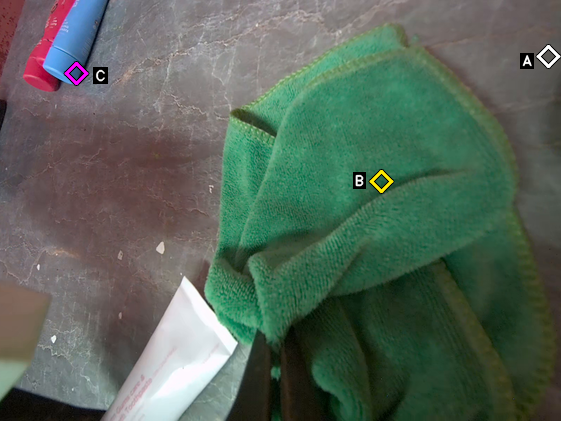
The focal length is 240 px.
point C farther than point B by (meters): 0.155
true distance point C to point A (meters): 0.382
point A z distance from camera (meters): 0.095
